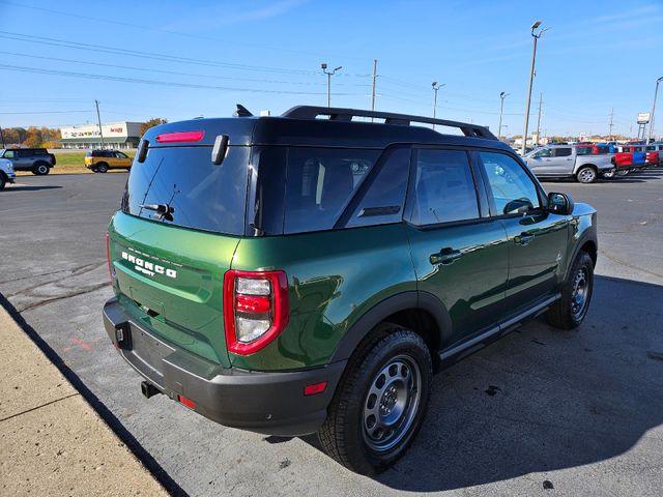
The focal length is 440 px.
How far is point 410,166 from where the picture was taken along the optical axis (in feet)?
8.53

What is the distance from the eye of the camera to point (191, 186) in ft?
7.46

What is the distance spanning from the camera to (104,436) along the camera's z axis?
2699mm

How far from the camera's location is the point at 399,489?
236 cm

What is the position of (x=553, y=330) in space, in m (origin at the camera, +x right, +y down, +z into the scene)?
(2.24, 0.83, 4.47)

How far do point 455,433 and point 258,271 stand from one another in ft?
5.96

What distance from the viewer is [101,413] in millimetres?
3006

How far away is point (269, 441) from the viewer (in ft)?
8.97

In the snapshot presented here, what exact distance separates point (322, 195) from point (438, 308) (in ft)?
3.43

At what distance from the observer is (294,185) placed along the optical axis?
2.04 metres

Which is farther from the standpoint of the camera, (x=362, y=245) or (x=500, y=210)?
(x=500, y=210)

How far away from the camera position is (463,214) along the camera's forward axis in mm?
2934

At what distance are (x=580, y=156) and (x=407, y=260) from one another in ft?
77.3

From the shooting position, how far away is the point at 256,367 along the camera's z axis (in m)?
1.94

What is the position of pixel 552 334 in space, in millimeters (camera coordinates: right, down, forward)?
(2185, 855, 4371)

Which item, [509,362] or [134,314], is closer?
[134,314]

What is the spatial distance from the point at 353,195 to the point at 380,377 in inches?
40.5

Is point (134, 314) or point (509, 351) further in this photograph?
point (509, 351)

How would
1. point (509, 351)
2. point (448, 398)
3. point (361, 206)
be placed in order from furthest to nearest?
point (509, 351)
point (448, 398)
point (361, 206)

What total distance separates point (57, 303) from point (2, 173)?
65.1 ft

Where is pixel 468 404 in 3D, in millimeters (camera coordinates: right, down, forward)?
(977, 1110, 3150)

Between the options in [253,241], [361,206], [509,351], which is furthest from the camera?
[509,351]

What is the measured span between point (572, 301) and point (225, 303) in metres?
3.74
